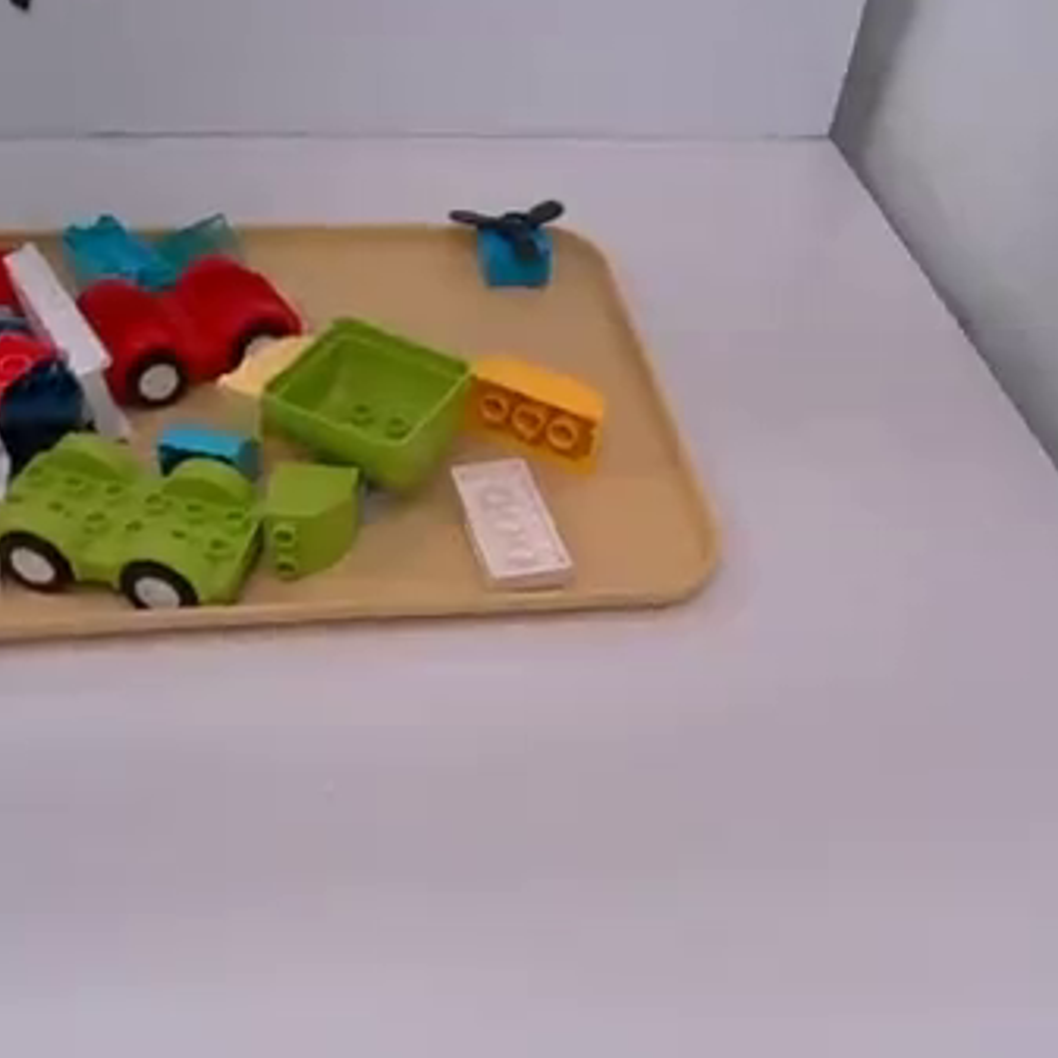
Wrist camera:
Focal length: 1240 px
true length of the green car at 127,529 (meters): 0.096
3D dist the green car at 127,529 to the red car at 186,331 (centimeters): 12.2
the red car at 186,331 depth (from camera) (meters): 0.530
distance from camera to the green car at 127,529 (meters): 0.451
